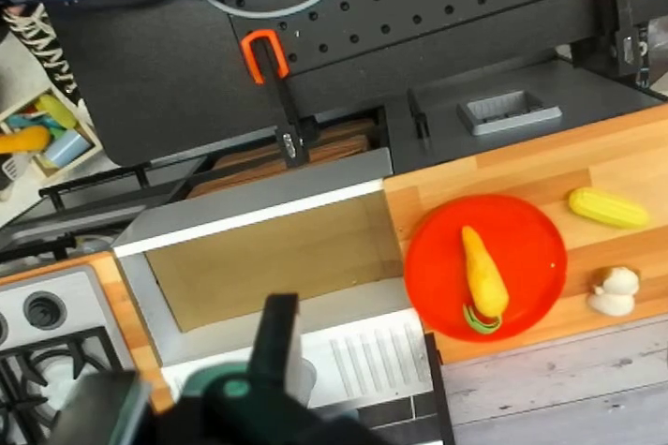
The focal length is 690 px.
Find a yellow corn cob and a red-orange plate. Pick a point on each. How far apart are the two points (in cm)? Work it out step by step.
Yellow corn cob: at (607, 209), depth: about 74.9 cm
Red-orange plate: at (435, 266), depth: about 78.9 cm
Difference across the image: about 19.5 cm
Depth difference = 78.9 - 74.9 = 4.0 cm
Straight-line distance = sqrt(difference across the image^2 + depth difference^2) = sqrt(19.5^2 + 4.0^2) = 19.9 cm
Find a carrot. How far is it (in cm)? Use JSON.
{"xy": [482, 271], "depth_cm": 75.2}
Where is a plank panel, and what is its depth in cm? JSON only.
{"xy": [588, 397], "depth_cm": 73.3}
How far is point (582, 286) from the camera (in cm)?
81.1
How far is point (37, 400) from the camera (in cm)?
86.9
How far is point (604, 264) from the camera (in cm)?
80.1
